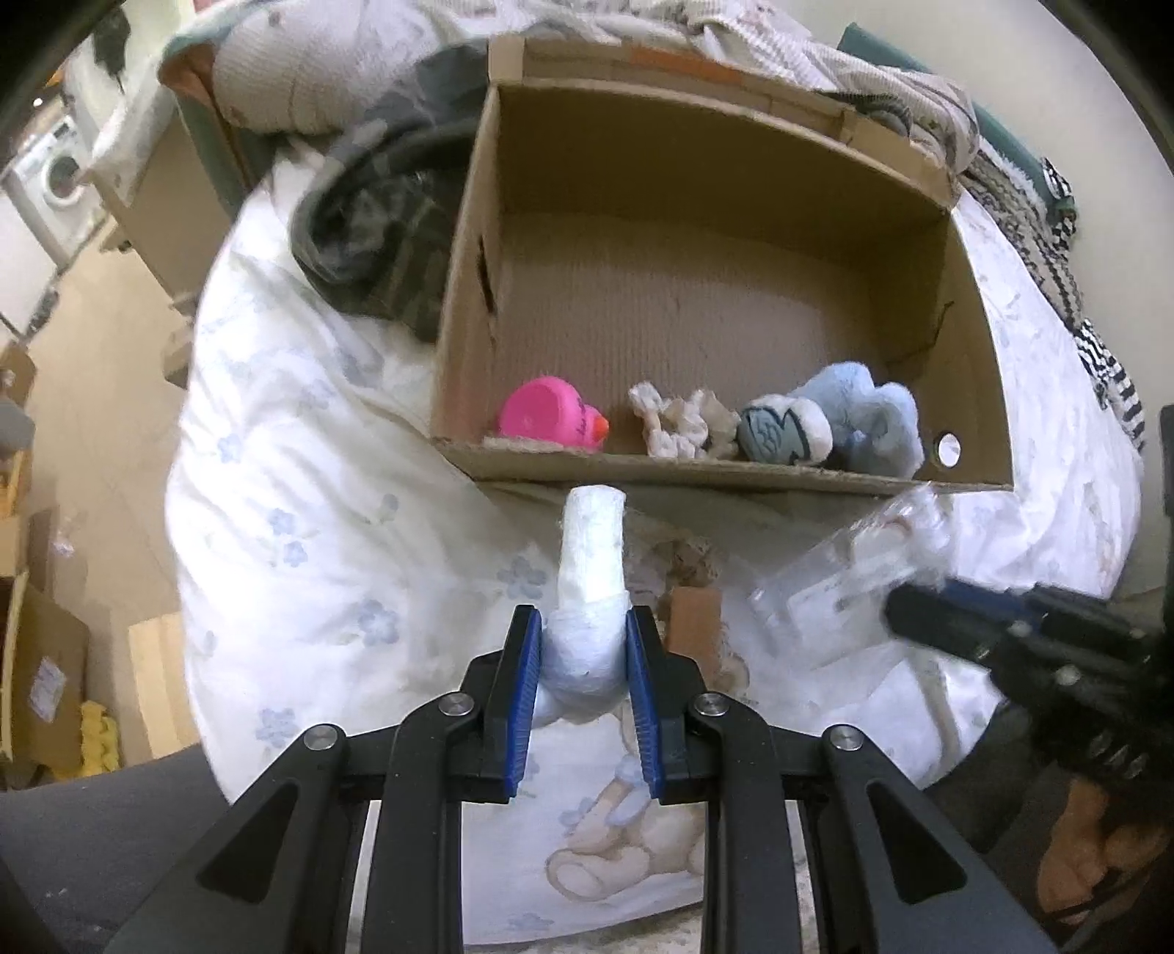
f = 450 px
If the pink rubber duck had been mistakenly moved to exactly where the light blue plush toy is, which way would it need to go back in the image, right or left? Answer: Left
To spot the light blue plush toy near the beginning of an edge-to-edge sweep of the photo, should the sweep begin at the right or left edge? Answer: Right
